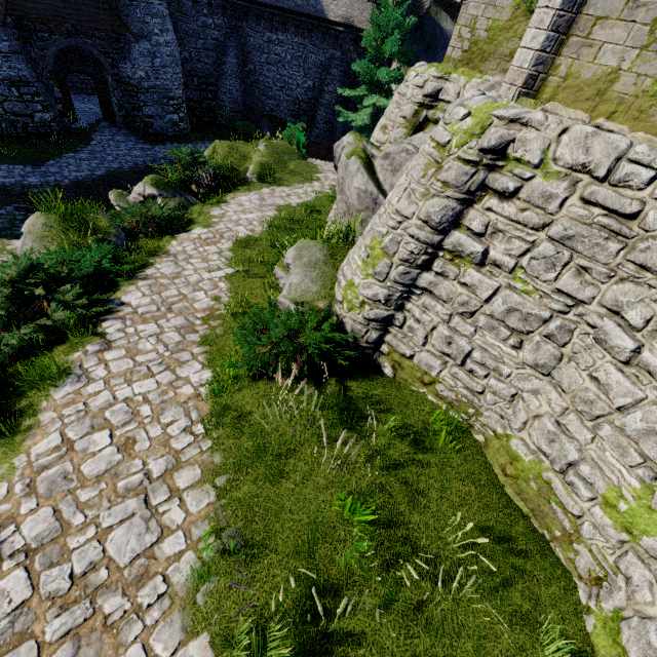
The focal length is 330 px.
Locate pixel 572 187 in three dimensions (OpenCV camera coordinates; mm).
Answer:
(2975, -1722, 4008)

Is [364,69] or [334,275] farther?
[364,69]

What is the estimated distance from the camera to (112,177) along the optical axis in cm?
1698

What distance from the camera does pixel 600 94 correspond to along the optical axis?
3.93m

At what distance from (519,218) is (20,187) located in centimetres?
1991

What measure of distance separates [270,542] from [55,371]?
13.6ft

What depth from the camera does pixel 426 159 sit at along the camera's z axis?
16.1 ft

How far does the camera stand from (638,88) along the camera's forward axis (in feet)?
12.1

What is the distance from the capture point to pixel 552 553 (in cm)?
446

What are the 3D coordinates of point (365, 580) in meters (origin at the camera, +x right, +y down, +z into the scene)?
(0.44, 2.95, 3.84)

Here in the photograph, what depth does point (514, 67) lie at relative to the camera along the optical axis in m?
4.30

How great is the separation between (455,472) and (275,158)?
619 inches

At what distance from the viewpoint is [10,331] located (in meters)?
5.70

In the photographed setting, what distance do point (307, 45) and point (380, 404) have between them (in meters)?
28.5

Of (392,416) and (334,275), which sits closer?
(392,416)

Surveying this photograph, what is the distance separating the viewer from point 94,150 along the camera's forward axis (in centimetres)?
1903

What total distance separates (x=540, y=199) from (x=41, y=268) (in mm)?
8690

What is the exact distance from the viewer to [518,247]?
14.9ft

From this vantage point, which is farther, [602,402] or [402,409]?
[402,409]

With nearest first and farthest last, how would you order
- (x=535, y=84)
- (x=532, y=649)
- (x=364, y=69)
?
1. (x=532, y=649)
2. (x=535, y=84)
3. (x=364, y=69)

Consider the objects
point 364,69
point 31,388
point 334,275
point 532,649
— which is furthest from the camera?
point 364,69

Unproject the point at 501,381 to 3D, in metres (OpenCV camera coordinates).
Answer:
(2.74, 0.84, 5.20)

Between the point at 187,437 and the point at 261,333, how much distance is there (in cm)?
218
